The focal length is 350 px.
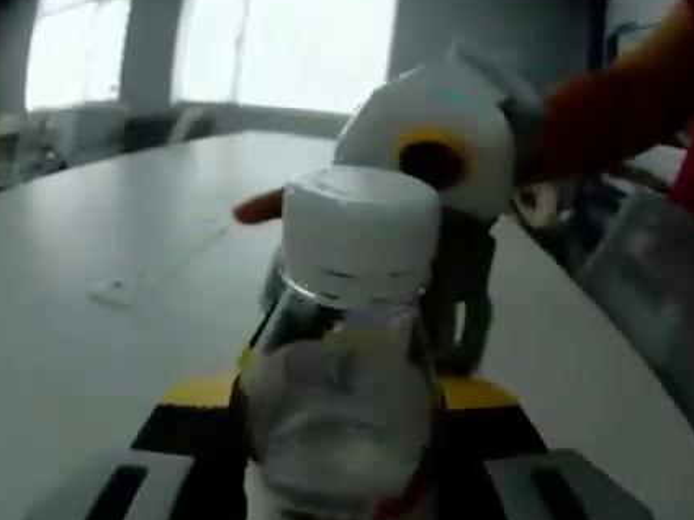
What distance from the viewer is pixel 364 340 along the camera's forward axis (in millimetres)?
78

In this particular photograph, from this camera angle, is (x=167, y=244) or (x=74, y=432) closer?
(x=74, y=432)

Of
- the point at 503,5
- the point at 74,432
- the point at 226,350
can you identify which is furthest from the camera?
the point at 503,5

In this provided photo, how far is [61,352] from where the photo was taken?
8.16 inches

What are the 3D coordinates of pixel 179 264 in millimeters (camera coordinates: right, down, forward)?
(-202, 8, 386)

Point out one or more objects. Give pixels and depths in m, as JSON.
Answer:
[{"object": "flat pale rectangular strip", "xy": [113, 291], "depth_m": 0.303}]

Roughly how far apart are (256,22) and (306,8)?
416mm

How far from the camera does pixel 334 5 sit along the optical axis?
2058 mm

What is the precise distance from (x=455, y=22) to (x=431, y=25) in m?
0.188

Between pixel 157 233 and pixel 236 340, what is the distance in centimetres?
26.9

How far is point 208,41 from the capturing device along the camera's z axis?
224.2cm

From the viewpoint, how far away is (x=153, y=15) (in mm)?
2102

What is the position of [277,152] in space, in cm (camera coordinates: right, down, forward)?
(-26.8, -41.2, 128.0)

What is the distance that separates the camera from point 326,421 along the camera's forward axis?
79 millimetres

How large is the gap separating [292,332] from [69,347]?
261 mm

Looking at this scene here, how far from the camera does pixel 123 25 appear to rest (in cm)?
213.7

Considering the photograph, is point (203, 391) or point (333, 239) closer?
point (333, 239)

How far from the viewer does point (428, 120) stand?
0.107m
